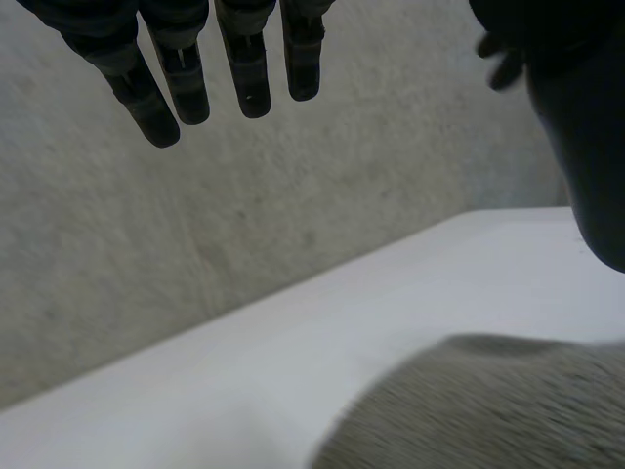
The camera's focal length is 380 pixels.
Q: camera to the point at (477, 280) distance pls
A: 19.7 inches
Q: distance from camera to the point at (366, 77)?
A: 30.5 inches
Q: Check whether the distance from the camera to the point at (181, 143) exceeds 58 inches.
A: no
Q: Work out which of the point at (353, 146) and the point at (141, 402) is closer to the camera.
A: the point at (141, 402)
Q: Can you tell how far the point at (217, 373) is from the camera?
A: 17.4 inches
